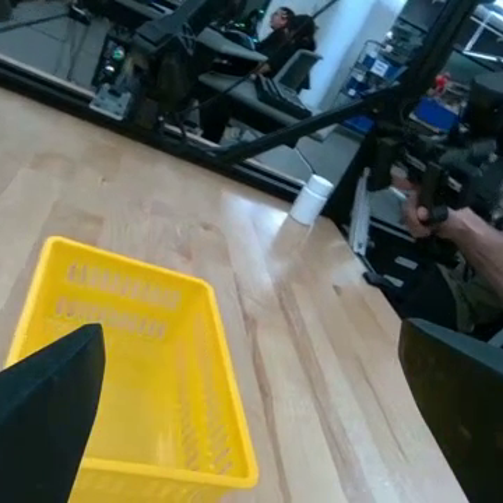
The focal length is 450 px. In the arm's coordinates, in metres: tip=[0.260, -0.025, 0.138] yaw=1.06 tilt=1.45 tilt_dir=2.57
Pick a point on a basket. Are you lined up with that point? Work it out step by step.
Basket: at (168, 447)
Spot straight below the gripper: below the image
Gap right in the image ≈ 0.031 m
Gap up in the image ≈ 0.091 m
Image right, in the arm's axes = (cos(yaw), sin(yaw)) = (cos(1.06), sin(1.06)) = (0.489, 0.872)
Image up, in the arm's axes = (-sin(yaw), cos(yaw)) = (-0.872, 0.489)
Move = gap right · image right + gap up · image up = 0.031 · (0.489, 0.872) + 0.091 · (-0.872, 0.489) = (-0.064, 0.072) m
Target = tip + move = (0.260, -0.025) + (-0.064, 0.072) = (0.196, 0.047) m
Distance to move = √((-0.064)² + 0.072²) = 0.096 m
Lined up (within 0.02 m)? 0.096 ≥ 0.02, so no
